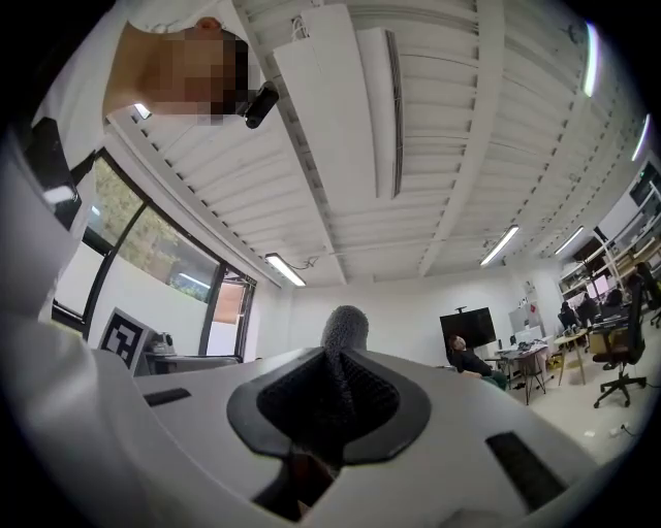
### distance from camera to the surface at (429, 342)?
271.0 cm

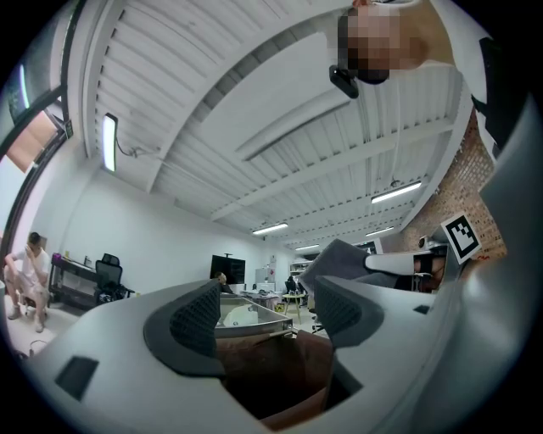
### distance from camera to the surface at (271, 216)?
386.4 cm

